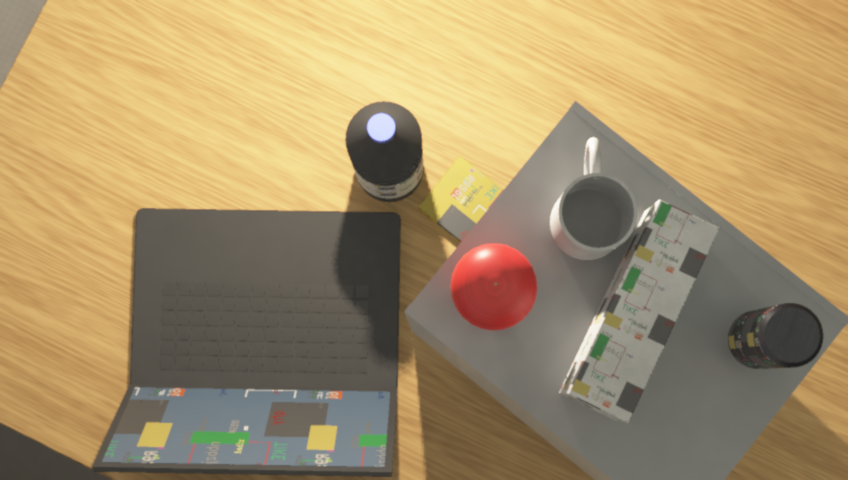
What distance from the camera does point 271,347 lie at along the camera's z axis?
1862 millimetres

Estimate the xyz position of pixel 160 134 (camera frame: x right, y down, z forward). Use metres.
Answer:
(-0.344, -0.138, 1.903)

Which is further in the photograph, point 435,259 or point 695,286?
point 435,259

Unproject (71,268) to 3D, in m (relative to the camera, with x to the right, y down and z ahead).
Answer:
(-0.456, 0.037, 1.887)

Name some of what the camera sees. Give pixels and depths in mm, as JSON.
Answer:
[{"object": "can", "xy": [776, 337], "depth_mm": 1189}, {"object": "mug", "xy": [593, 211], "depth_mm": 1331}]

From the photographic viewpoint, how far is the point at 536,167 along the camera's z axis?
133.9 centimetres

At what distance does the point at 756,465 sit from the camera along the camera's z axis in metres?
1.856

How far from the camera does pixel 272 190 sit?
1.895 meters

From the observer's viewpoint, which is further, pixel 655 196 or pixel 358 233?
pixel 358 233

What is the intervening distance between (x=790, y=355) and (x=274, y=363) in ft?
2.735

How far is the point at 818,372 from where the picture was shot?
6.127ft

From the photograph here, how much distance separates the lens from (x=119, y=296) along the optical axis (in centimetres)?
188.3

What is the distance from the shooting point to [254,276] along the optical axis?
1.872 m

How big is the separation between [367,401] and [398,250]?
0.199 metres

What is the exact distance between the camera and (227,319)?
186.6 cm

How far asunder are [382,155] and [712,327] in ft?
1.526

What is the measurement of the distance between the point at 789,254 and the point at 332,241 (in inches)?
23.21

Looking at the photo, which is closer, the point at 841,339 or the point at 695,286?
the point at 695,286
